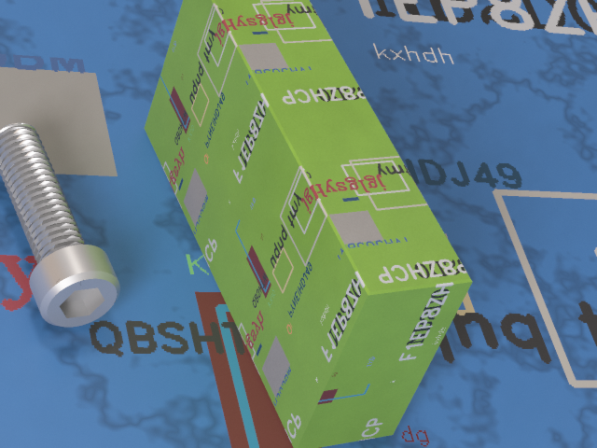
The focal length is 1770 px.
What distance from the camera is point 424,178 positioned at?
30.74 inches

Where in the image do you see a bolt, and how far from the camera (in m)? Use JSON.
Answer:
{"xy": [54, 235], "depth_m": 0.661}

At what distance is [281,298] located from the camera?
650 mm

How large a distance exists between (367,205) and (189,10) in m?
0.13

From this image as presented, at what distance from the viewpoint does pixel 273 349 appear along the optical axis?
2.164 ft

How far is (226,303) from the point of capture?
0.69 m

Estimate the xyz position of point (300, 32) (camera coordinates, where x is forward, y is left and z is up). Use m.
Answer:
(0.680, -0.001, 0.074)

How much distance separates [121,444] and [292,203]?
0.346ft

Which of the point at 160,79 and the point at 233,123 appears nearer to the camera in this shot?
the point at 233,123

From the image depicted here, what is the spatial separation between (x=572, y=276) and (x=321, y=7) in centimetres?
18.5

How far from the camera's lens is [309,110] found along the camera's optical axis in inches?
25.54

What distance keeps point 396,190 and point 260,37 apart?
8.6 cm

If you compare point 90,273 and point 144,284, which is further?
point 144,284

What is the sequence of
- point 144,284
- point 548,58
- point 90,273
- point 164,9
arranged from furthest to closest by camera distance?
point 548,58
point 164,9
point 144,284
point 90,273

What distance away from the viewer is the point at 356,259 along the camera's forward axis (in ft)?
1.97

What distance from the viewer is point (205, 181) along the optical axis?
700mm

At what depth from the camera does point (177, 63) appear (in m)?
0.71

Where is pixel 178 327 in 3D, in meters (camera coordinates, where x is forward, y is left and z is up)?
(0.679, 0.046, -0.040)
